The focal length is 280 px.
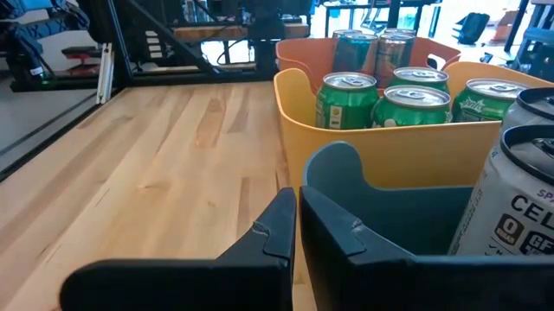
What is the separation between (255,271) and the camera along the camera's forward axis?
0.113ft

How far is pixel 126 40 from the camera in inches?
26.99

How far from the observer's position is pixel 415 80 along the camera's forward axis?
0.278m

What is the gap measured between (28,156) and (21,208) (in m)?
0.144

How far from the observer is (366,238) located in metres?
0.065

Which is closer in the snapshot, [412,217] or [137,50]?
[412,217]

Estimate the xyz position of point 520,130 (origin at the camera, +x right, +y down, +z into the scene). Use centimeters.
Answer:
(10.2, -1.0, 11.5)

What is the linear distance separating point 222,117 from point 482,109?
403mm

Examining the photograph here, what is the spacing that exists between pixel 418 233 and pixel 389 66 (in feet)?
1.007

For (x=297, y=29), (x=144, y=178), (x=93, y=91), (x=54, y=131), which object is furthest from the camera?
(x=93, y=91)

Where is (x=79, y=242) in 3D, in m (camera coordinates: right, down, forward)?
(-0.194, 0.086, 0.274)

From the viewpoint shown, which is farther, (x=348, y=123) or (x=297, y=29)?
(x=297, y=29)

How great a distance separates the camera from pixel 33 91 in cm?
71.9

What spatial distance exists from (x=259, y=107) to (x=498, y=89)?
396mm

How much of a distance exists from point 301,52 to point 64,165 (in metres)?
0.435

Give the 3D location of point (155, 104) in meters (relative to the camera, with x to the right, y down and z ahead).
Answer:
(-0.259, -0.110, 0.605)

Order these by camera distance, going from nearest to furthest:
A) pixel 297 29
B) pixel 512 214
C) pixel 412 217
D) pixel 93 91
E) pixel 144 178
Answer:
pixel 512 214 < pixel 412 217 < pixel 144 178 < pixel 297 29 < pixel 93 91

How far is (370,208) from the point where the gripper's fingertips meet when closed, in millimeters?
114

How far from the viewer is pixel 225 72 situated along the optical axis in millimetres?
713

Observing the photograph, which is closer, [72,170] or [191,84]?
[72,170]

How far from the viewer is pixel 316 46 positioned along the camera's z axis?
20.92 inches

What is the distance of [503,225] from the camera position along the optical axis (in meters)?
0.106

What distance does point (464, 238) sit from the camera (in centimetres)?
13.5

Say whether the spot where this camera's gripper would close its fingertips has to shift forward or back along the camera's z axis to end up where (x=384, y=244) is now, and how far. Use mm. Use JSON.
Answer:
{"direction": "back", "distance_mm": 46}

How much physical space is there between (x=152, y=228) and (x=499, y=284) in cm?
30.1

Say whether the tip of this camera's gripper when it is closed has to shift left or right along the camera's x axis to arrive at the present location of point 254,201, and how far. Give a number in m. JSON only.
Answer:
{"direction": "left", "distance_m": 0.034}

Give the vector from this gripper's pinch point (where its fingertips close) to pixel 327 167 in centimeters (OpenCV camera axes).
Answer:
(2.2, -1.1, 6.6)
